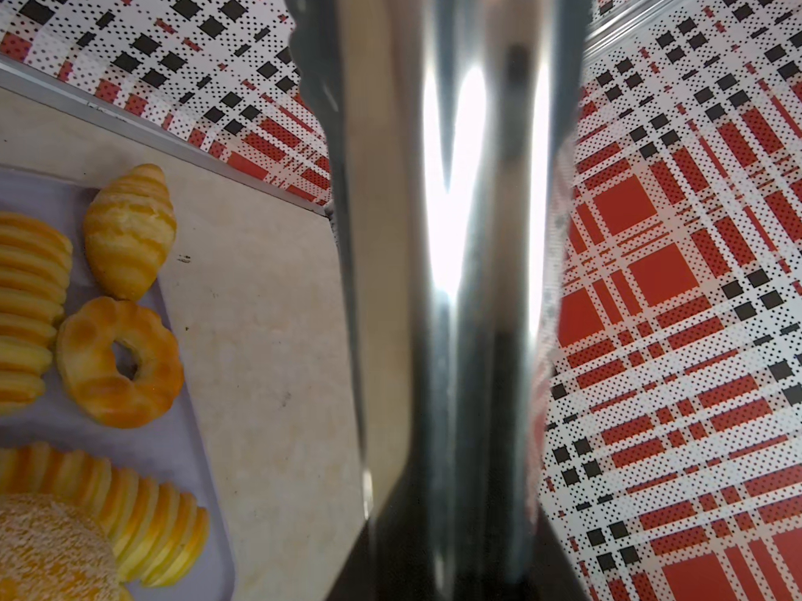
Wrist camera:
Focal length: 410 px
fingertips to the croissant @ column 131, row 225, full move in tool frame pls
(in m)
0.285 meters left, 0.049 meters down, 0.284 meters forward.
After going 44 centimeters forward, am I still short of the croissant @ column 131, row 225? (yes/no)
No
